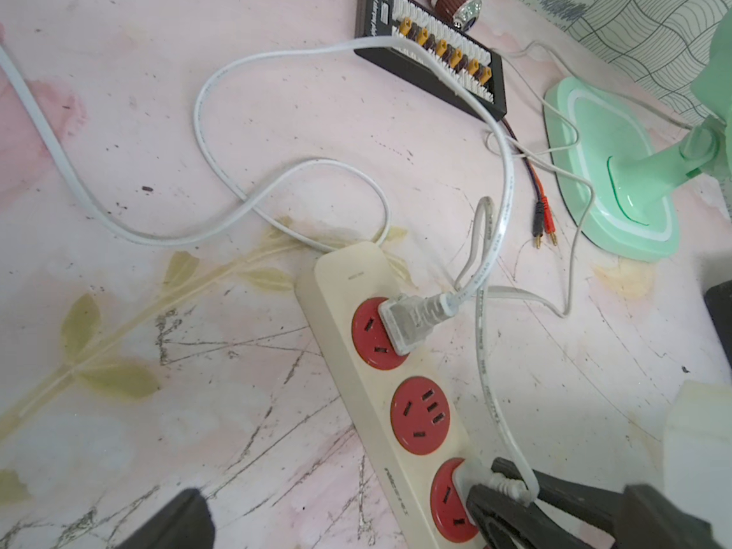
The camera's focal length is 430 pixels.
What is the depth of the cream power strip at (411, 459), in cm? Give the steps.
True size ≈ 5.2 cm
Edge pixels: (377, 475), (467, 435)
Apparent size = √((467 − 377)² + (475 − 435)²) = 98 px
Distance = focal length × true size ÷ apparent size = 430 × 5.2 ÷ 98 = 22.8 cm
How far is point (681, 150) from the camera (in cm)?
40.1
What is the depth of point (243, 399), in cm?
21.0
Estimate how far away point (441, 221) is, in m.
0.323
